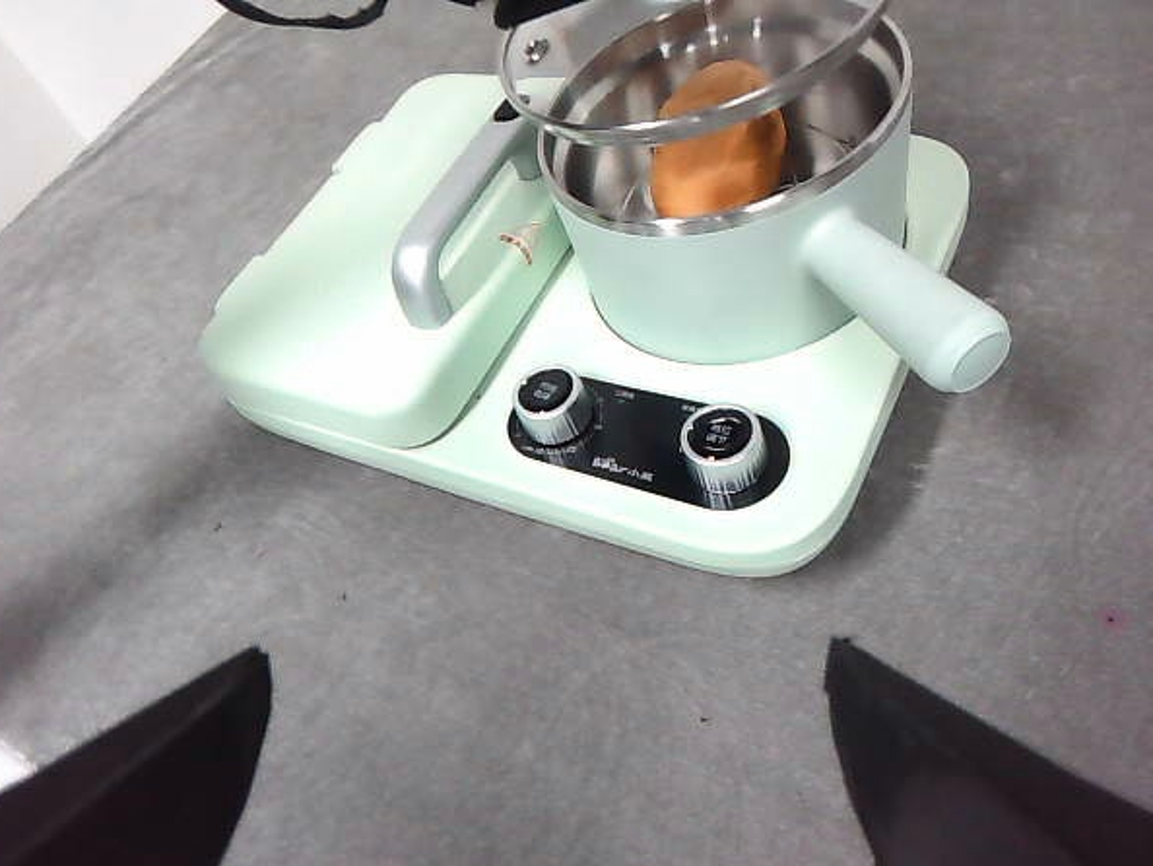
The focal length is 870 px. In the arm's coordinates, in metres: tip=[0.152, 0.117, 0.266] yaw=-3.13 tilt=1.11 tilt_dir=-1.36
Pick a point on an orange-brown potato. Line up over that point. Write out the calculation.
Orange-brown potato: at (715, 173)
Going straight down, the gripper lands: below the image
Error right in the image ≈ 0.032 m
Error up in the image ≈ 0.269 m
Image right, in the arm's axes = (cos(yaw), sin(yaw)) = (cos(-3.13), sin(-3.13)) = (-1.000, -0.012)
Image up, in the arm's axes = (-sin(yaw), cos(yaw)) = (0.012, -1.000)
Move = error right * image right + error up * image up = 0.032 * (-1.000, -0.012) + 0.269 * (0.012, -1.000) = (-0.029, -0.269) m
New position = tip + move = (0.152, 0.117) + (-0.029, -0.269) = (0.123, -0.152) m
Distance to move = sqrt((-0.029)^2 + (-0.269)^2) = 0.271 m
Already lined up (within 0.02 m)? 0.271 >= 0.02, so no
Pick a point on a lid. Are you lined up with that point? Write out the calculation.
Lid: at (591, 68)
Going straight down, the gripper lands: below the image
Error right in the image ≈ -0.011 m
Error up in the image ≈ 0.334 m
Image right, in the arm's axes = (cos(yaw), sin(yaw)) = (cos(-3.13), sin(-3.13)) = (-1.000, -0.012)
Image up, in the arm's axes = (-sin(yaw), cos(yaw)) = (0.012, -1.000)
Move = error right * image right + error up * image up = -0.011 * (-1.000, -0.012) + 0.334 * (0.012, -1.000) = (0.015, -0.334) m
New position = tip + move = (0.152, 0.117) + (0.015, -0.334) = (0.167, -0.217) m
Distance to move = sqrt(0.015^2 + (-0.334)^2) = 0.334 m
Lined up (within 0.02 m)? 0.334 >= 0.02, so no
